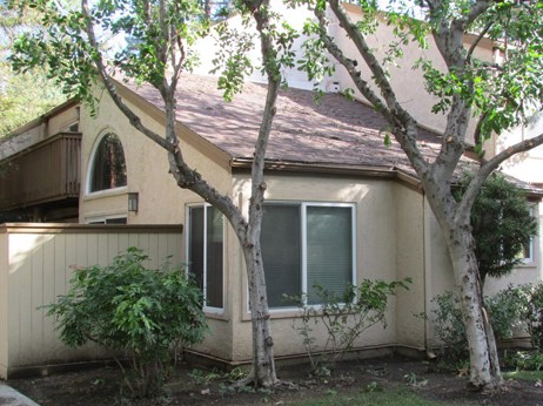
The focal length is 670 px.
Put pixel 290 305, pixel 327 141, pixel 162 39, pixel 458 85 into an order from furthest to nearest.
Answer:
pixel 327 141 > pixel 290 305 > pixel 162 39 > pixel 458 85

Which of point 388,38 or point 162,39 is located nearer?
point 162,39

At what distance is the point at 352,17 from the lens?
658 inches

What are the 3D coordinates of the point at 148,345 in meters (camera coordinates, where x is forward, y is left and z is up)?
(7.47, 1.36, -1.59)

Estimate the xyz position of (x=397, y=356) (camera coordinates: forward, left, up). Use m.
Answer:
(10.42, -2.00, -2.42)

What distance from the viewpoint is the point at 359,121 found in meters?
14.4

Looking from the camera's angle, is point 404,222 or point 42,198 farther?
point 42,198

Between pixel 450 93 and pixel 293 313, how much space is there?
13.4 feet

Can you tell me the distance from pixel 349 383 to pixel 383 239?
283 centimetres

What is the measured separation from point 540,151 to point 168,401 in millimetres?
9881

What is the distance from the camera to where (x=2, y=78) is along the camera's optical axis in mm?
15679

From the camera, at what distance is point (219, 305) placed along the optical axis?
31.7 ft

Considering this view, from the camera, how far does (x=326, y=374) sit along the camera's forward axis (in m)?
8.91

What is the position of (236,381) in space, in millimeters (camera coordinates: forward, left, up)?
(8462, 438, -2275)

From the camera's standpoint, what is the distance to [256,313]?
8.18m

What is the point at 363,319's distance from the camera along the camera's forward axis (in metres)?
9.92

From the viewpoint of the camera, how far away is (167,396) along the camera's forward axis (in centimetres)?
789

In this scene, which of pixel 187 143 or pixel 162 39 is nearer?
pixel 162 39

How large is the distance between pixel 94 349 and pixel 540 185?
901 cm

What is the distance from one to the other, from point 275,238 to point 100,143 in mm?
6407

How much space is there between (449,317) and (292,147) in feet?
11.5

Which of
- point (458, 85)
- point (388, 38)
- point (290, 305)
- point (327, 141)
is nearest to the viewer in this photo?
point (458, 85)

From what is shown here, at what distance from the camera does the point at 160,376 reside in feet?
25.7
